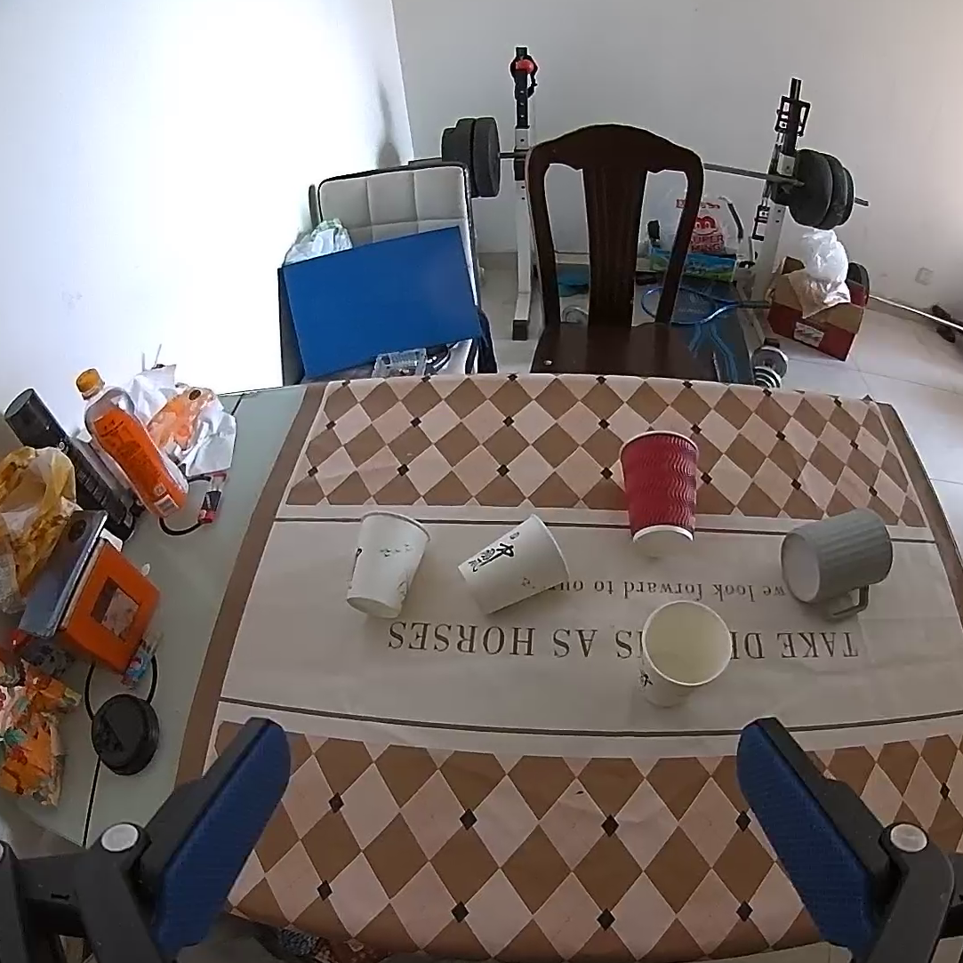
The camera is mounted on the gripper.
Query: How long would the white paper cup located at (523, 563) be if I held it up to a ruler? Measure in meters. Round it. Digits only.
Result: 0.09
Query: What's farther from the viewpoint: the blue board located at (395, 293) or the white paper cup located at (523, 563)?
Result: blue board
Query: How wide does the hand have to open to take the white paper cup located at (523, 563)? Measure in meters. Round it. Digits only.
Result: 0.06
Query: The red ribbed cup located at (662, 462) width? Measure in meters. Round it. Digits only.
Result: 0.07
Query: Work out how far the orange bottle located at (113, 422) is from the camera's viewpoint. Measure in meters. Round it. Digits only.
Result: 0.50
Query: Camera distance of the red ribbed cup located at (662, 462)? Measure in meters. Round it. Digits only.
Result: 0.54
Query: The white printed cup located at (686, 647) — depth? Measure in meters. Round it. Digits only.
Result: 0.43
